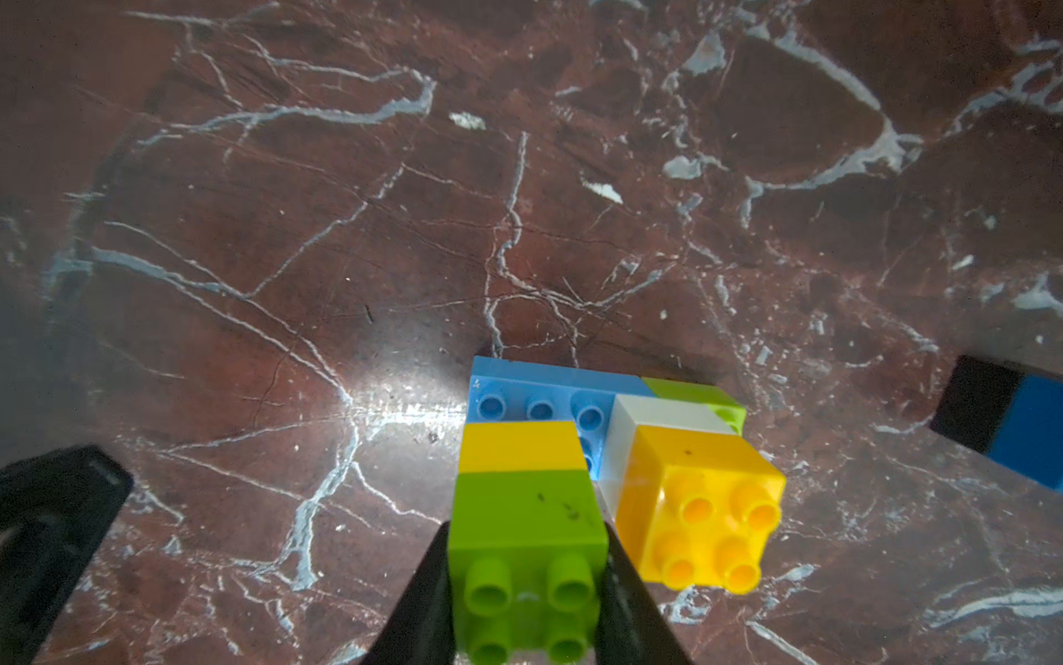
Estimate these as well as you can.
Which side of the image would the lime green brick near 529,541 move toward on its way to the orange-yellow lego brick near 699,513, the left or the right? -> right
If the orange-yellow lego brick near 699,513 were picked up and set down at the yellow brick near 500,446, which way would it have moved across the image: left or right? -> left
